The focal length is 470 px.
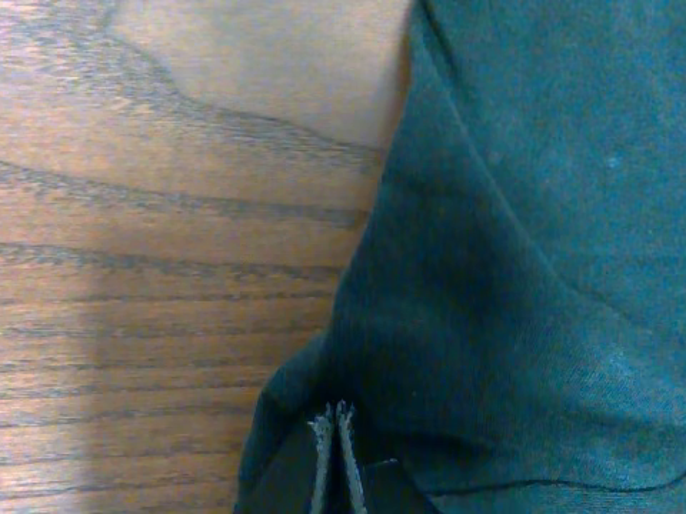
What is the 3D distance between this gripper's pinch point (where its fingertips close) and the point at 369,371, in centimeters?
1.4

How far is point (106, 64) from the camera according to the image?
0.326ft

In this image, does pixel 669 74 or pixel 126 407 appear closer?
pixel 126 407

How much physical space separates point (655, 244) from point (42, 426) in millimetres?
144

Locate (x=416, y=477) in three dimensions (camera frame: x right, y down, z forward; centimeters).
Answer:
(1.7, 5.0, 10.5)

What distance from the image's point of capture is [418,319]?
10.5 centimetres

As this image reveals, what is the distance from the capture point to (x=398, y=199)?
10.5 centimetres

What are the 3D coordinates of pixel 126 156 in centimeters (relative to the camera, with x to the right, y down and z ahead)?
(-4.6, -2.2, 9.8)

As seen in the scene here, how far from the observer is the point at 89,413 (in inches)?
3.65

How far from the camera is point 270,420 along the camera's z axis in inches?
3.82

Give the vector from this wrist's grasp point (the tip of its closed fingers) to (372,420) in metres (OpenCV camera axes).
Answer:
(0.009, 0.003, 0.008)

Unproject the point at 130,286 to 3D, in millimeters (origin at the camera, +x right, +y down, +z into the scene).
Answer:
(-44, 6, 96)

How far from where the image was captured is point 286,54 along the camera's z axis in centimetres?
10.5

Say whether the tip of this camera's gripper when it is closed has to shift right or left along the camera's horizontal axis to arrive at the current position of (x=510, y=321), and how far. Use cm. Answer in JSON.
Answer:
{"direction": "right", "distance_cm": 4.1}

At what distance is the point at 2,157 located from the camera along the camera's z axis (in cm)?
9.5

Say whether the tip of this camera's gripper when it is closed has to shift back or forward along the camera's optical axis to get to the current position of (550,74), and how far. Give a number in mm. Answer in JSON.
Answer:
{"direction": "forward", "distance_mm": 18}

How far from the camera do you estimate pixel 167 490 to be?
93 millimetres

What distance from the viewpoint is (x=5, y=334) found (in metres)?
0.092

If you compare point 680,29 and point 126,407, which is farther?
point 680,29

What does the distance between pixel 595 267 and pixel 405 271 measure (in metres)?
0.047

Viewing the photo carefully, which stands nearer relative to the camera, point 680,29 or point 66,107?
point 66,107

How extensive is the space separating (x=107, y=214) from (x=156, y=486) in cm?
5.7

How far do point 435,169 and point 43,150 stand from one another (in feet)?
0.278

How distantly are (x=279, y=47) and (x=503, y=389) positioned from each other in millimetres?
93

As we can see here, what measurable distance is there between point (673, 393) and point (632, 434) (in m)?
0.014
